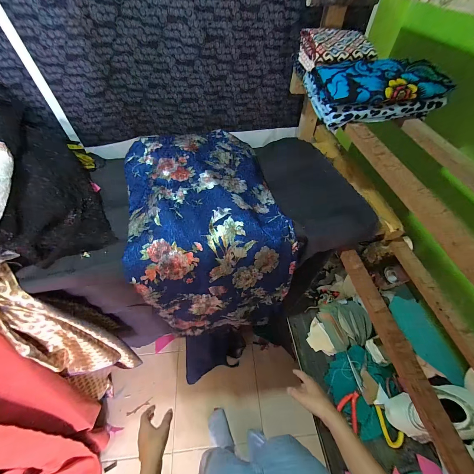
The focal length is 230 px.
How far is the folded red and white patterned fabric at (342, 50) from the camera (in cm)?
63.1
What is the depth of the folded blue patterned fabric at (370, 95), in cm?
55.5
